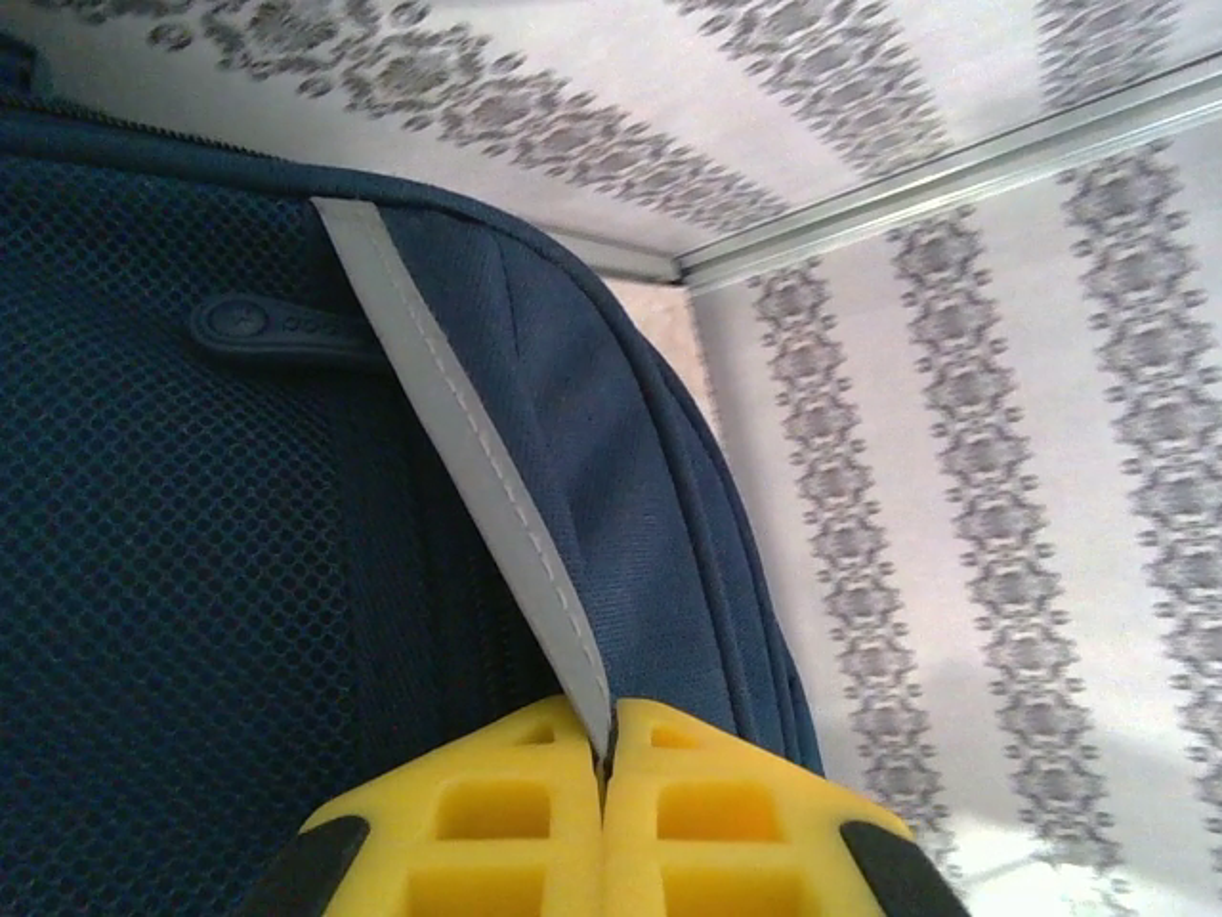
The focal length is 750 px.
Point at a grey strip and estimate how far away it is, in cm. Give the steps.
Pixel: (969, 392)
Edge pixels: (931, 220), (1078, 864)
Apparent size = √((1078 − 931)² + (864 − 220)²) = 661 px
Actual size ≈ 58.1 cm
Distance = focal length × actual size / apparent size = 750 × 58.1 / 661 = 65.9 cm
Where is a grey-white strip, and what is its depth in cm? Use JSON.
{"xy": [1180, 100], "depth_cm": 53.7}
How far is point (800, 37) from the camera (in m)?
0.366
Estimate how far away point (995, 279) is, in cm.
62.8
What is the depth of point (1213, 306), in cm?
55.6
